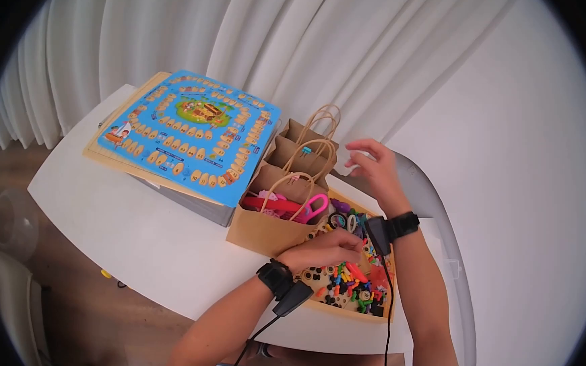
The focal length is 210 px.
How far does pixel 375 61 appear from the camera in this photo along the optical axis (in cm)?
67.9

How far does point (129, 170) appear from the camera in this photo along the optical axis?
0.245 m

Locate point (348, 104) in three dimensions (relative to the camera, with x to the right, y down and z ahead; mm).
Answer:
(234, -338, 819)

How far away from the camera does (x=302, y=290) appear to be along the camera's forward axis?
0.299m

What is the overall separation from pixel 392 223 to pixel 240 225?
246 mm

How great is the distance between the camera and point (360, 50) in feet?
2.087

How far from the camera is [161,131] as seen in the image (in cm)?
29.3

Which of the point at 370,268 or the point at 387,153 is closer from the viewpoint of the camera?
the point at 387,153

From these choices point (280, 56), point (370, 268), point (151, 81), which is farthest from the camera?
point (280, 56)

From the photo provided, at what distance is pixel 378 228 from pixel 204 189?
0.926 ft

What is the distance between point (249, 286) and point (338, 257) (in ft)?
0.489

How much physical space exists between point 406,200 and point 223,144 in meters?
0.323

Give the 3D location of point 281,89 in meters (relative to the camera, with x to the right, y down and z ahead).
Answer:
(-0.044, -0.363, 0.745)

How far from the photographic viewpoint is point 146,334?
1.784 feet

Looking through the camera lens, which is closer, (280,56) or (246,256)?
(246,256)

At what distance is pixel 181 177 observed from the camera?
26.8cm

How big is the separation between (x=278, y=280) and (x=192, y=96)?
387 mm

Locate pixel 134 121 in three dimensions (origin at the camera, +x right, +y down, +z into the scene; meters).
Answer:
(-0.279, -0.115, 0.277)

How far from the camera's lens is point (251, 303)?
0.873 feet

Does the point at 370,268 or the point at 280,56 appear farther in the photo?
the point at 280,56

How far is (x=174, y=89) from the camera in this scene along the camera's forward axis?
35.8 centimetres

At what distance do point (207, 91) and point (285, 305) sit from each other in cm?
44.6

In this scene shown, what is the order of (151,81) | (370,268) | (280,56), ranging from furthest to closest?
(280,56) → (370,268) → (151,81)
